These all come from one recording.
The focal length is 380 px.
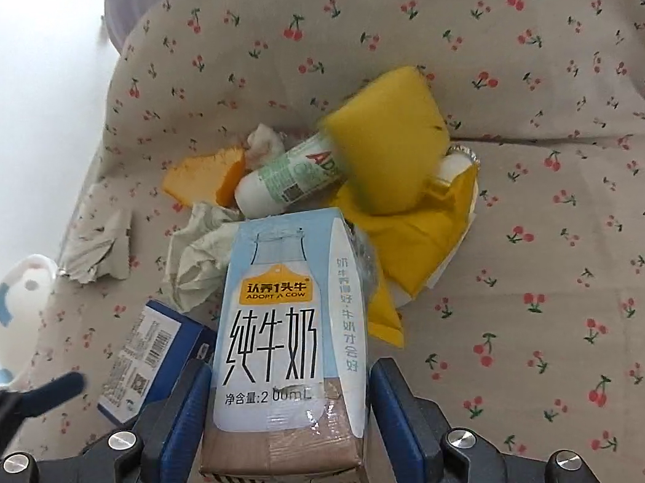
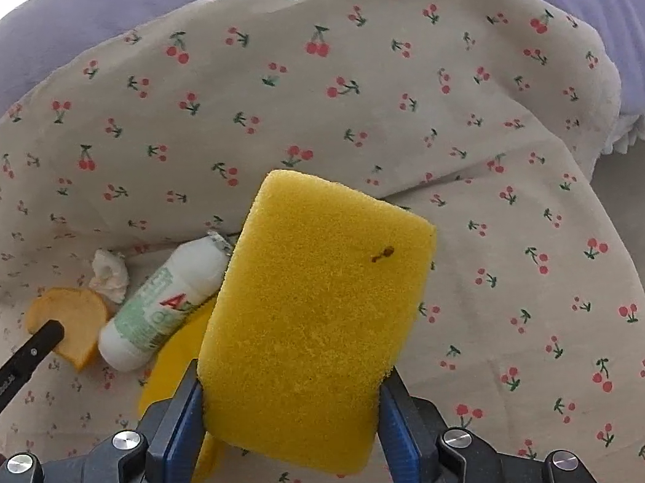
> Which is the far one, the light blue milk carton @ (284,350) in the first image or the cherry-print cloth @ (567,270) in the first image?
the cherry-print cloth
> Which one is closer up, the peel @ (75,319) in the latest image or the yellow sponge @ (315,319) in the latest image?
the yellow sponge
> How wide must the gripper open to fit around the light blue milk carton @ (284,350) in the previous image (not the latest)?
4.9 centimetres
